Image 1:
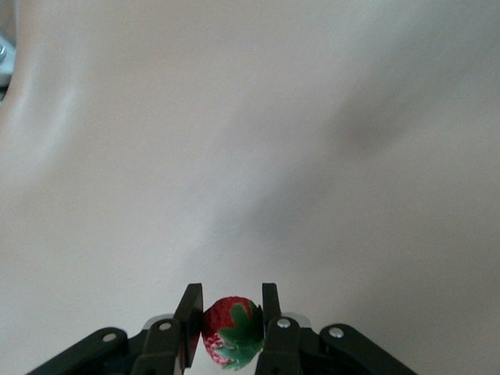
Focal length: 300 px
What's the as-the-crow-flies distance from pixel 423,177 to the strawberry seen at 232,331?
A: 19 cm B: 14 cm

A

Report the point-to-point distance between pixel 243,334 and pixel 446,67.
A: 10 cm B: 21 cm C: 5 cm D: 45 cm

B

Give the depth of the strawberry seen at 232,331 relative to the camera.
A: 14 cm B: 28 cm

A

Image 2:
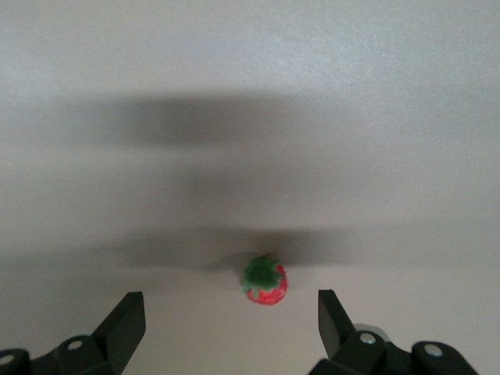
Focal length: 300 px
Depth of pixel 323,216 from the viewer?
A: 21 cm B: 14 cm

A

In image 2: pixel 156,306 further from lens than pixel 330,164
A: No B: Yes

B

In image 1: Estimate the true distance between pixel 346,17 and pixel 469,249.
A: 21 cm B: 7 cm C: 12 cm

A

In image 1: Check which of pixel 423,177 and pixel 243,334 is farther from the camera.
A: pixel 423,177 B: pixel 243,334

A

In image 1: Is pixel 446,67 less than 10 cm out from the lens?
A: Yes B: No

B

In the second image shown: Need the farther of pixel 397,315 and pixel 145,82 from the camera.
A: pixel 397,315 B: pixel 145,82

A

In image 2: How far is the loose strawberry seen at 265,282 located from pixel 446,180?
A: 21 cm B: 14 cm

B

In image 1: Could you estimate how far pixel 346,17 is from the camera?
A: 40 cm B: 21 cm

B

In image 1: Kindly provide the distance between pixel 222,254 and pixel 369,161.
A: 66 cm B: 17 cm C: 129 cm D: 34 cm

B

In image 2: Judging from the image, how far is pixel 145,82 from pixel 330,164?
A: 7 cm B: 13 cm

B

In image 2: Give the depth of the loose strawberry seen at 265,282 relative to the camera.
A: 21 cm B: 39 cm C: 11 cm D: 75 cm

A

